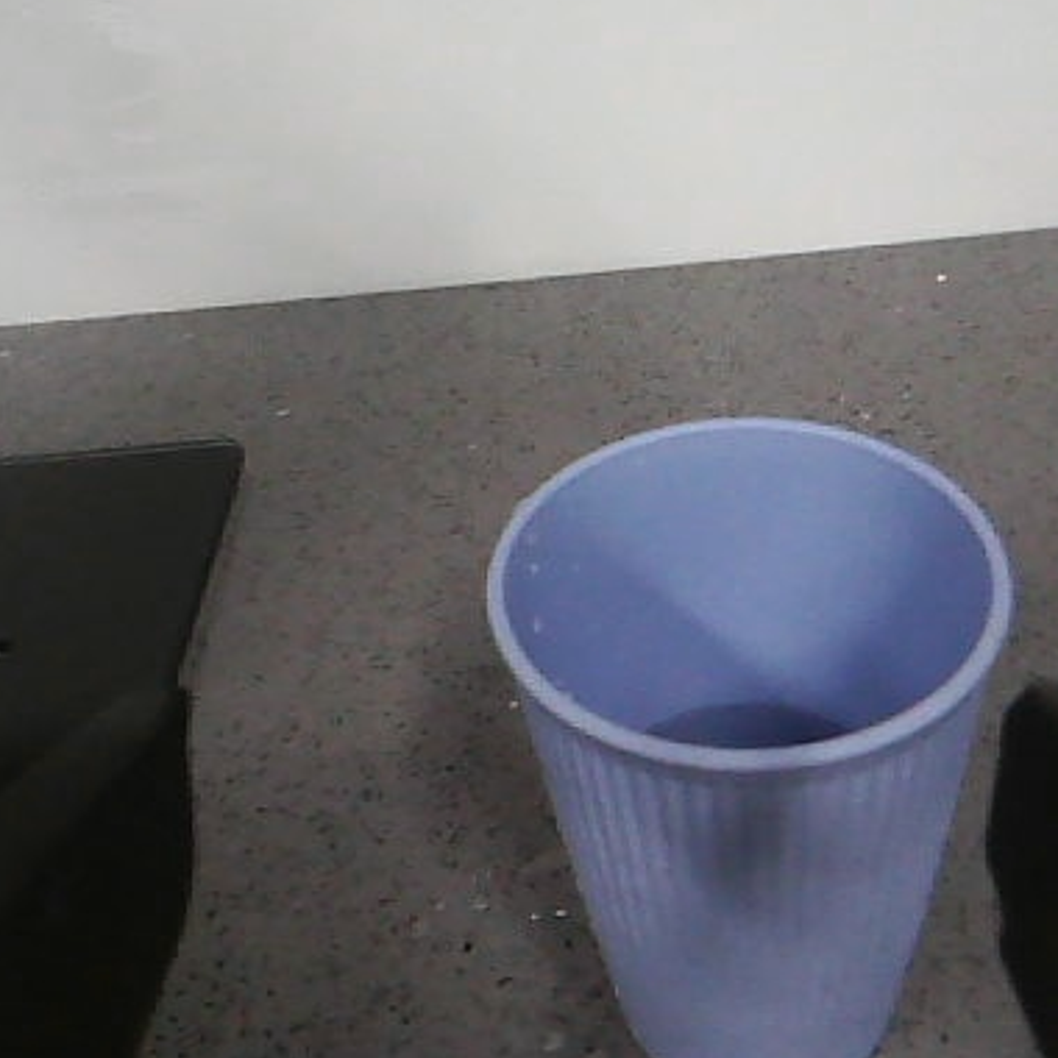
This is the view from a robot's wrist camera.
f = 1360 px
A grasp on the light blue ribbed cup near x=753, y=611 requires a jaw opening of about 2.8 inches.
